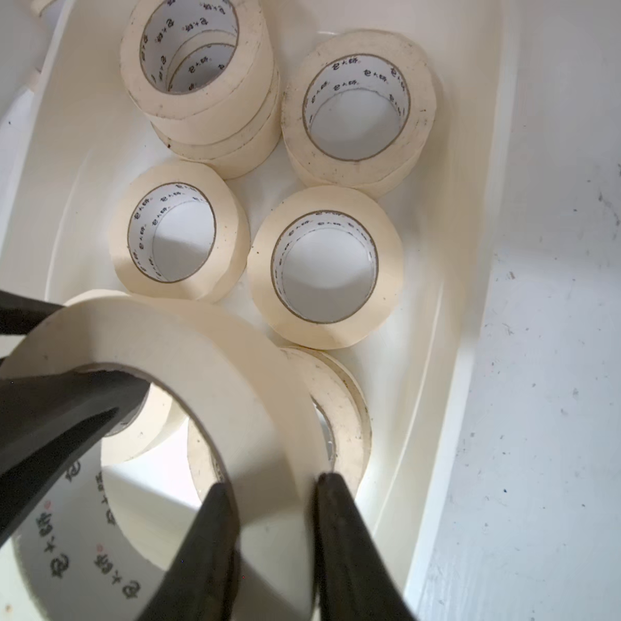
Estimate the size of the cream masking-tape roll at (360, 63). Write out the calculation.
Real span ≈ 11.3 cm
Opposite edges: (344, 185), (373, 31)
Apparent span = √((373 - 344)² + (185 - 31)²) = 157 px
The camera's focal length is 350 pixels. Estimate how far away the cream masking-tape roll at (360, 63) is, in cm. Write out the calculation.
Depth = focal length · real span / apparent span = 350 · 11.3 / 157 = 25.2 cm
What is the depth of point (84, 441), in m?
0.114
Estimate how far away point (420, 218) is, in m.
0.283
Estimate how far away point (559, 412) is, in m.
0.254
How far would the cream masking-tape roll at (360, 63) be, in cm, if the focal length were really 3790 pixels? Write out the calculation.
Depth = focal length · real span / apparent span = 3790 · 11.3 / 157 = 272.8 cm
